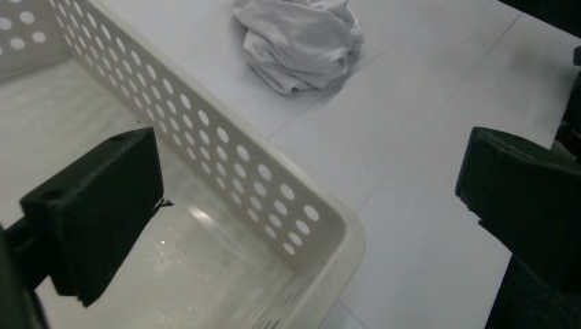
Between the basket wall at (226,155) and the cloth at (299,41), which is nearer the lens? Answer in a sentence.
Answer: Comparing the cloth at (299,41) with the basket wall at (226,155), the nearer to the camera is the basket wall.
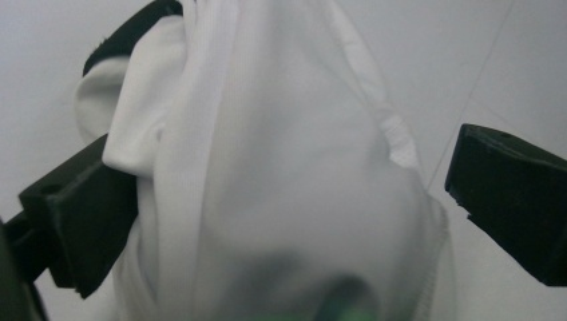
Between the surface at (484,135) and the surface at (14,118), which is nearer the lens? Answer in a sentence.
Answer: Comparing the surface at (14,118) with the surface at (484,135), the nearer to the camera is the surface at (484,135).
